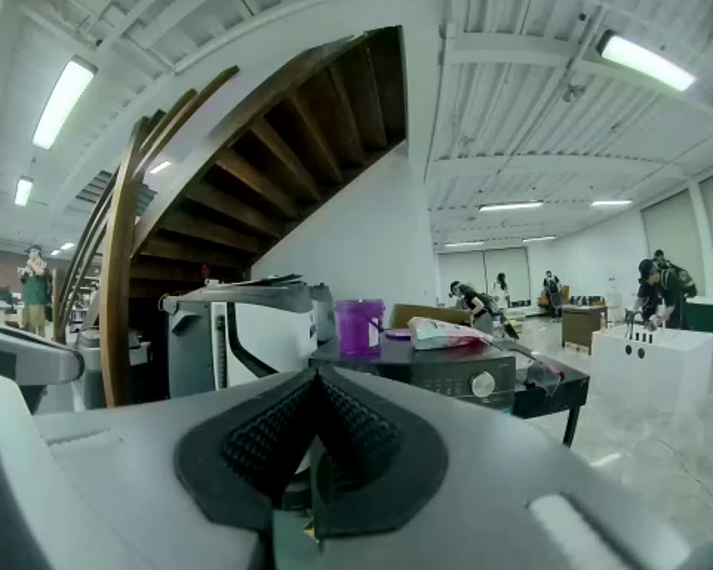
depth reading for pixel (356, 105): 1.37 meters
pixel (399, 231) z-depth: 2.04 meters
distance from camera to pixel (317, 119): 1.30 meters
